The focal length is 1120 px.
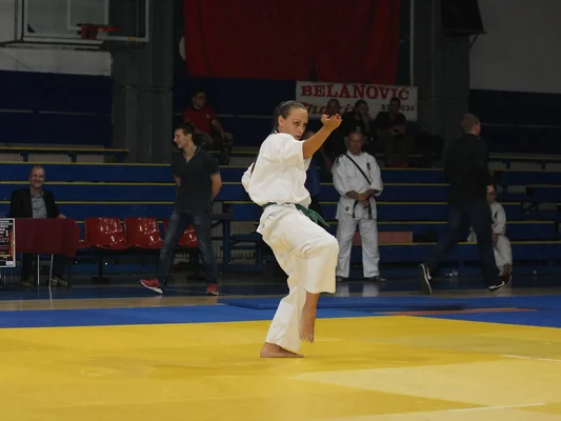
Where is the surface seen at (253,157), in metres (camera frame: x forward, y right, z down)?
(20.12, -0.49, -0.95)

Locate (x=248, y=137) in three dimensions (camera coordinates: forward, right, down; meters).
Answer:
(20.45, -0.57, -1.33)

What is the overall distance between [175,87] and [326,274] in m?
13.6

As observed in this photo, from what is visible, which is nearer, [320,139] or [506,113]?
[320,139]

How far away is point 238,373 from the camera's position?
5987 millimetres

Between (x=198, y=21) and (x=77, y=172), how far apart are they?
3977 millimetres

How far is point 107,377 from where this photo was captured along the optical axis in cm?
581

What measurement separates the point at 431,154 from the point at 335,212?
3.30 m

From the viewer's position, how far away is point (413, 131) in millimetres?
20904

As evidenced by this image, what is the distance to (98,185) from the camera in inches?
652

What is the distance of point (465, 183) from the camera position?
1253 cm

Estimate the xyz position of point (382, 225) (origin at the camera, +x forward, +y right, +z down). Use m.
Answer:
(17.41, 1.58, 0.24)

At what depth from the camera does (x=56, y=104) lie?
1889 cm

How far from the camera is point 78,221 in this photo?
1593 centimetres

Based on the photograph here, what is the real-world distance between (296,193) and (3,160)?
12.2 m

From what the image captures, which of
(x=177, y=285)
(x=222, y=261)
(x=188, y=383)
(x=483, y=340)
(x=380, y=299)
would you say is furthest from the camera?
(x=222, y=261)

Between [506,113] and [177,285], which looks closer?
[177,285]

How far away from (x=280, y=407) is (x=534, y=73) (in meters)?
18.8

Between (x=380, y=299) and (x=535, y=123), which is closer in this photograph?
(x=380, y=299)

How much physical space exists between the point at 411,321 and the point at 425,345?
1.85 metres

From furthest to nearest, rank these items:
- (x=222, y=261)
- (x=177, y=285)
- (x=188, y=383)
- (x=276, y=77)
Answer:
1. (x=276, y=77)
2. (x=222, y=261)
3. (x=177, y=285)
4. (x=188, y=383)

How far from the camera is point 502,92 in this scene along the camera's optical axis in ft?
72.7

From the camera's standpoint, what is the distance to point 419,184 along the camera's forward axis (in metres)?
18.6
